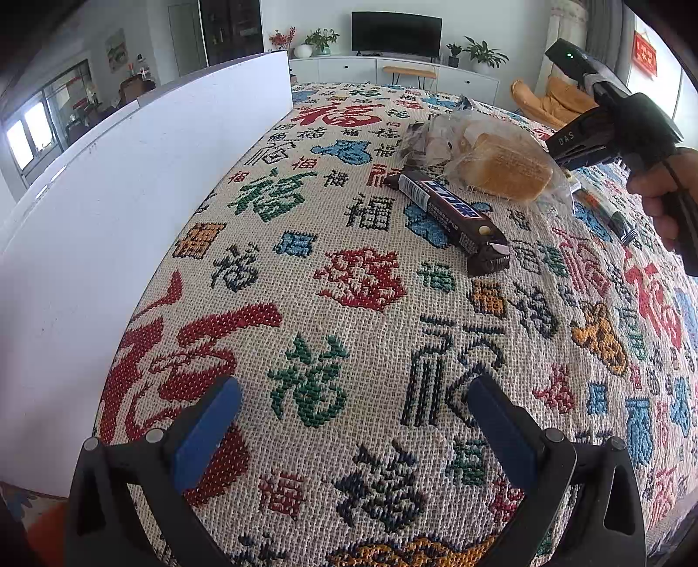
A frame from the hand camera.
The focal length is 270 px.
Operator: For this image, determine the depth of pixel column 335, row 483. Answer in a sentence.
Robot: Looking through the camera, pixel column 335, row 483 is about 88 mm away.
Operator: If you stretched a string from pixel column 246, row 411 straight to pixel column 406, row 438, how long would it be? Answer in a sentence.
Robot: From pixel column 246, row 411 to pixel column 406, row 438 it is 69 mm.
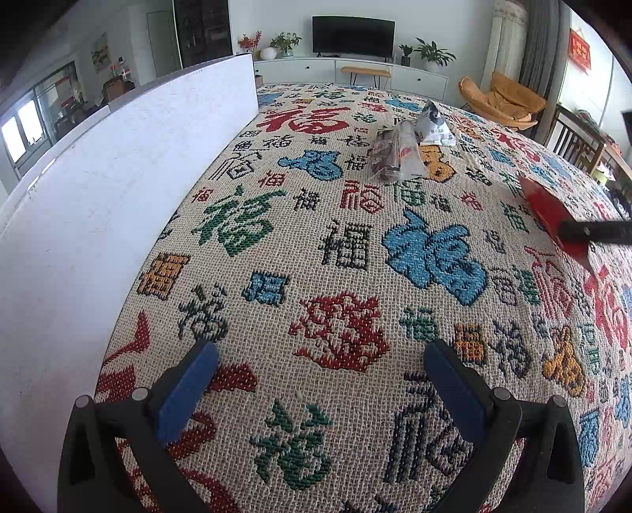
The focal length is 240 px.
Operator: For this image, determine the depth of pixel column 235, row 119. Answer in a sentence.
Robot: Looking through the camera, pixel column 235, row 119 is about 234 mm away.
Operator: If you stretched a string from pixel column 335, row 138 straight to pixel column 265, row 477, how long would it be? Answer in a sentence.
Robot: From pixel column 335, row 138 to pixel column 265, row 477 it is 285 mm.
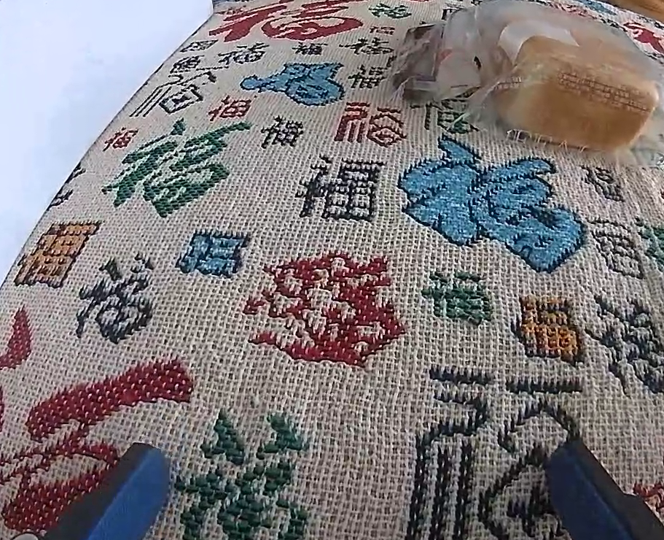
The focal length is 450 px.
Operator: For this image, determine the depth of pixel column 291, row 305. Answer in a sentence.
Robot: Looking through the camera, pixel column 291, row 305 is about 139 mm away.
Operator: If you stretched a string from pixel column 659, row 377 straight to pixel column 518, row 507, how long would it be? Answer in a sentence.
Robot: From pixel column 659, row 377 to pixel column 518, row 507 it is 66 mm.
